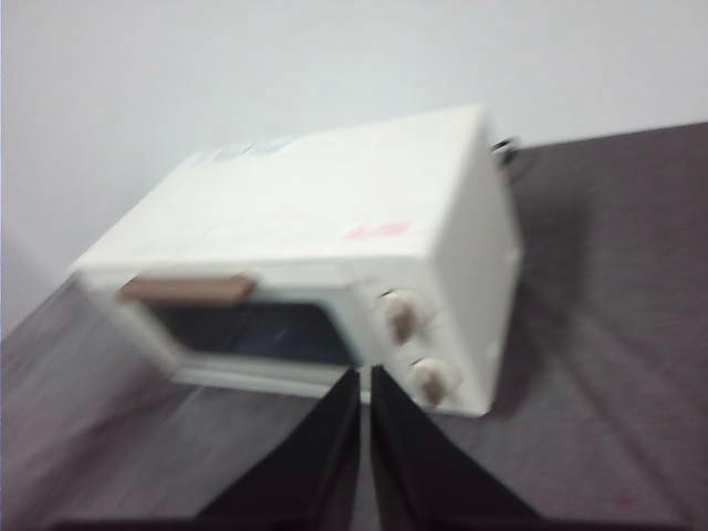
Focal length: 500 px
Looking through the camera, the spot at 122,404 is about 61.1 centimeters away.
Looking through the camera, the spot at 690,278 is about 46.8 centimeters away.
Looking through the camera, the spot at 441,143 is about 39.6 centimeters away.
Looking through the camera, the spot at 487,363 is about 39.4 centimeters away.
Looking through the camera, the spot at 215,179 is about 51.3 centimeters away.
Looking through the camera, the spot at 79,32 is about 82.7 centimeters away.
